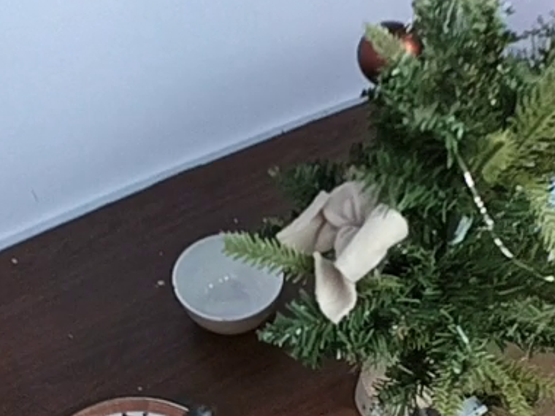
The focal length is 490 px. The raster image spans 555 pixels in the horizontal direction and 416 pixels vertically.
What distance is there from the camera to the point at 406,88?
22.6 centimetres

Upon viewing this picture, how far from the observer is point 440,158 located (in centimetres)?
23.8

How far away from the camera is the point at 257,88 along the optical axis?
0.772 m

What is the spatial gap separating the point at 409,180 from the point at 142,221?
48.5cm

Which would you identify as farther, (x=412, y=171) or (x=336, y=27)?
(x=336, y=27)

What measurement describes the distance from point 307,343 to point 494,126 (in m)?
0.144

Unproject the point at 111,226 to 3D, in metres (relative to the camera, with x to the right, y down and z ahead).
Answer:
(-0.226, 0.027, 0.645)

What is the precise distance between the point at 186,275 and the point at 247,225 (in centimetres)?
14.8

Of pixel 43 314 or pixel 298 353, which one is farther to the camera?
pixel 43 314

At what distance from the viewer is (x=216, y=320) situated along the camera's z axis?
46.9 cm

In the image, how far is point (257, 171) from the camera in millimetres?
734

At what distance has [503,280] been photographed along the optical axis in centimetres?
25.1

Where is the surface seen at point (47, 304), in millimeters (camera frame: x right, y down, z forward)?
(-280, 119, 548)

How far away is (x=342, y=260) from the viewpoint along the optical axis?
23.9 centimetres

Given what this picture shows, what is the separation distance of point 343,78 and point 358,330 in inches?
27.45

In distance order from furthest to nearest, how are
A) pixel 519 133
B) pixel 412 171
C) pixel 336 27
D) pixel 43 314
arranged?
pixel 336 27
pixel 43 314
pixel 412 171
pixel 519 133

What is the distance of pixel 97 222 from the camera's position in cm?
65.1

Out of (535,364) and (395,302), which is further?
(535,364)

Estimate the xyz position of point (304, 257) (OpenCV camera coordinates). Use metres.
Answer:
(0.015, 0.028, 0.272)

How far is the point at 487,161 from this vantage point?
193mm

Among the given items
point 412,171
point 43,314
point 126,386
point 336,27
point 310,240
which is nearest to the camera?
point 412,171

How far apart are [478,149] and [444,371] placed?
4.62 inches

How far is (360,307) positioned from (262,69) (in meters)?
0.575
